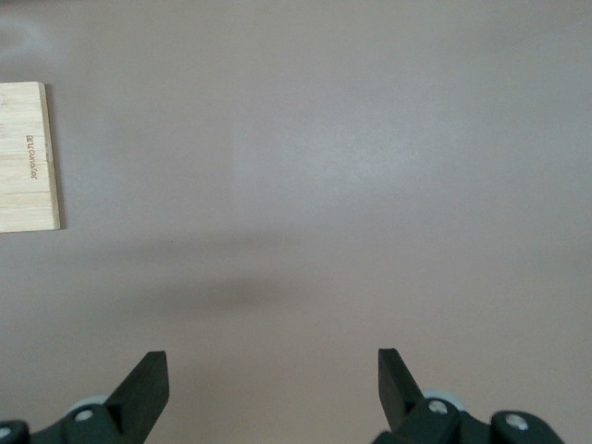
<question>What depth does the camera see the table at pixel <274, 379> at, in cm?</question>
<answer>62.1 centimeters</answer>
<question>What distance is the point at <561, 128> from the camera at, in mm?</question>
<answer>581 millimeters</answer>
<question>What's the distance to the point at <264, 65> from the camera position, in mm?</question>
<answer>571 millimeters</answer>
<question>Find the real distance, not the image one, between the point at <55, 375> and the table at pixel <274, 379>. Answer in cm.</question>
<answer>38.1 centimeters</answer>
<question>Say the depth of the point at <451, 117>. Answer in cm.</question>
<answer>57.9 centimeters</answer>
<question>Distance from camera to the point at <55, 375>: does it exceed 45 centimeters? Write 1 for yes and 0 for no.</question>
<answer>1</answer>
